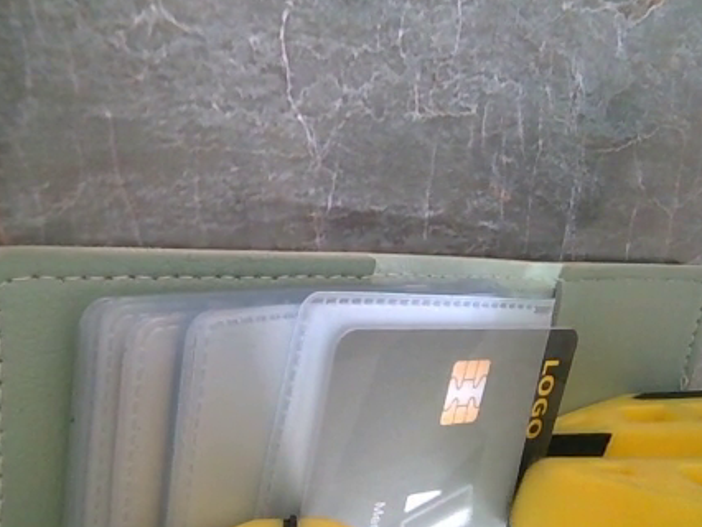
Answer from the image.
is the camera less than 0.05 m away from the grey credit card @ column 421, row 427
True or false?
false
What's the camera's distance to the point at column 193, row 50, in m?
0.080 m
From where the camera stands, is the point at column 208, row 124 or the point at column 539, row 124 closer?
the point at column 208, row 124
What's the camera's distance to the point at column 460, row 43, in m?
0.105 m
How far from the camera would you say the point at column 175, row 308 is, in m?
0.081 m
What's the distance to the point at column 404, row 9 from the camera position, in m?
0.097 m
